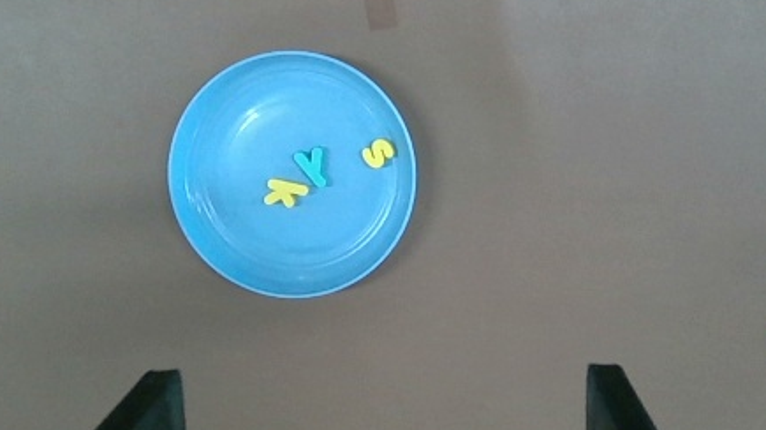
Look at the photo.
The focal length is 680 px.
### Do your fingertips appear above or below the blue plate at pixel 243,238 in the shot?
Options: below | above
below

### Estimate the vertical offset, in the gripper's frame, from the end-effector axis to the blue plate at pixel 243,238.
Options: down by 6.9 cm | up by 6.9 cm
down by 6.9 cm

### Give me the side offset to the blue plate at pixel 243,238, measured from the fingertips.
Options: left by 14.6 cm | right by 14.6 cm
left by 14.6 cm

